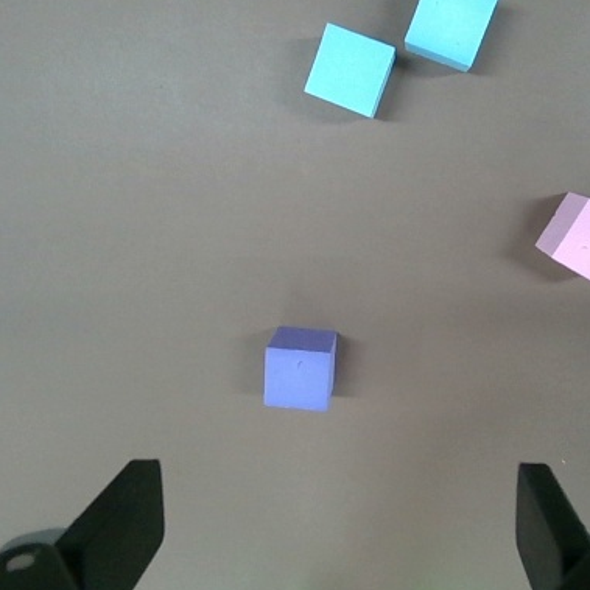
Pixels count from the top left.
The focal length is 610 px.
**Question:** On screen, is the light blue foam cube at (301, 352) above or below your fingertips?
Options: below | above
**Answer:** above

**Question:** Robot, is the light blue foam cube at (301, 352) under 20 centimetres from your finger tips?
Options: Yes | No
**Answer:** No

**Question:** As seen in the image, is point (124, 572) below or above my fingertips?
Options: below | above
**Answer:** below

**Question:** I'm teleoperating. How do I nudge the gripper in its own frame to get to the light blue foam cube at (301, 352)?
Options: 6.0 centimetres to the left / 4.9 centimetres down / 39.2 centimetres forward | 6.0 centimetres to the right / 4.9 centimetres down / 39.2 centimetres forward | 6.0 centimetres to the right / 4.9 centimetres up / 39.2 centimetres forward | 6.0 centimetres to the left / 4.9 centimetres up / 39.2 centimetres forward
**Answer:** 6.0 centimetres to the left / 4.9 centimetres down / 39.2 centimetres forward

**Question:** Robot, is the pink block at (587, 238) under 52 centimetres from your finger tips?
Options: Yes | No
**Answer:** Yes

